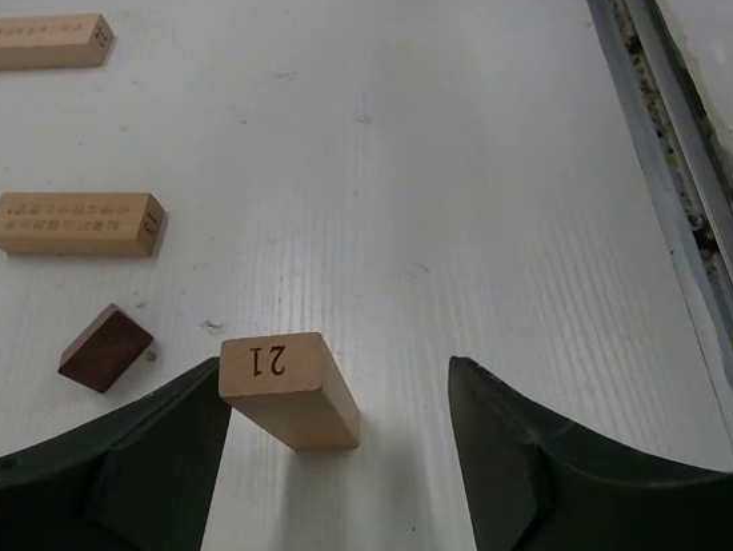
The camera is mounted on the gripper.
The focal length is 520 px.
Is the small dark reddish-brown wooden block @ (105, 347) too wide for the robot's fingers, which open to 4.8 centimetres? Answer in JSON.
Answer:
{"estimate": false}
Left or right: in which direction does the small dark reddish-brown wooden block @ (105, 347) need to move to be horizontally centred, with the camera kept still? Answer in JSON.
Answer:
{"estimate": "right"}
